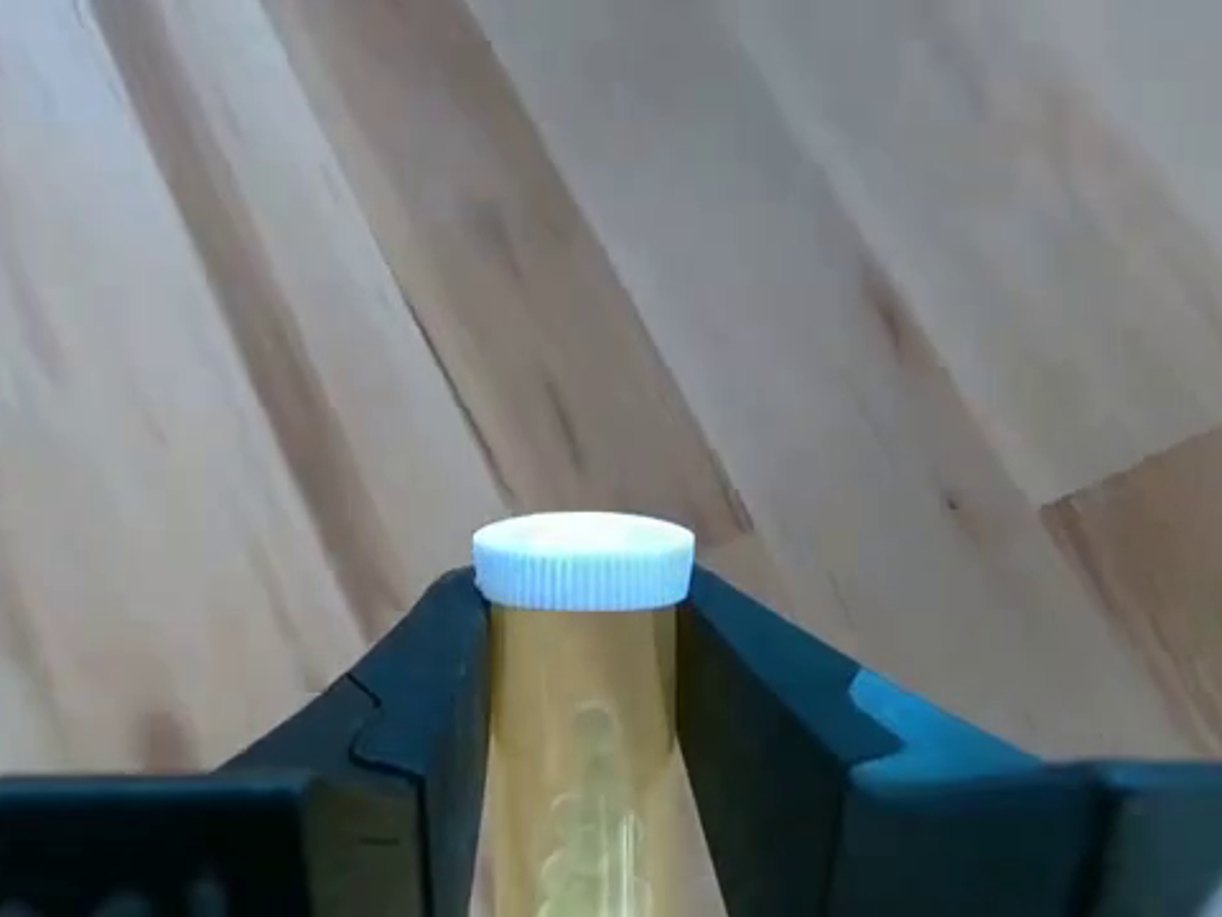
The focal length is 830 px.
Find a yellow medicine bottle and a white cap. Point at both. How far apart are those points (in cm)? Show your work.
Yellow medicine bottle: at (584, 747), depth ≈ 9.6 cm
White cap: at (584, 561), depth ≈ 9.2 cm
Difference across the image ≈ 2.2 cm
Depth difference = 9.6 − 9.2 = 0.4 cm
Straight-line distance = √(difference across the image² + depth difference²) = √(2.2² + 0.4²) = 2.2 cm
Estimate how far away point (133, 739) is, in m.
0.202
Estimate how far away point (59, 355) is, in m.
0.215
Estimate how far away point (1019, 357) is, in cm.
14.5
